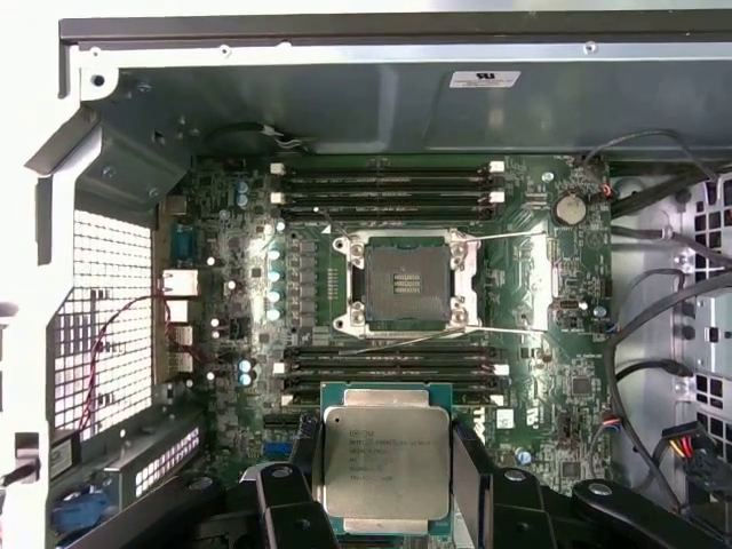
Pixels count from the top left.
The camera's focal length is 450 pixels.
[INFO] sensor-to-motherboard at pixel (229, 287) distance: 12.4 inches.
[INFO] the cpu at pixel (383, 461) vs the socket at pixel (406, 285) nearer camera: The cpu.
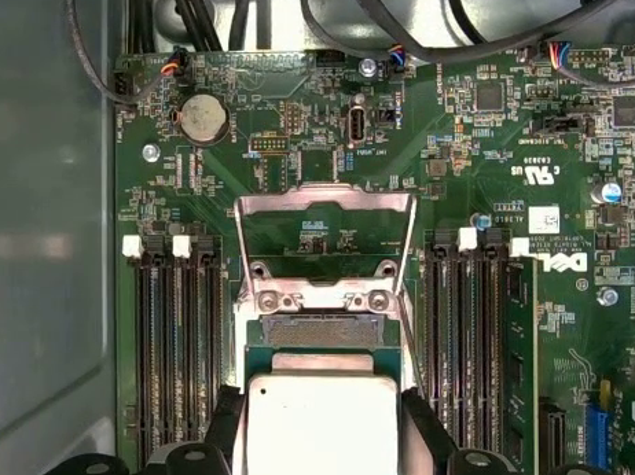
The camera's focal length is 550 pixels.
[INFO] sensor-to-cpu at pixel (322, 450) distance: 5.9 inches.
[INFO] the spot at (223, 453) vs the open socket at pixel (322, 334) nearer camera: The spot at (223, 453).
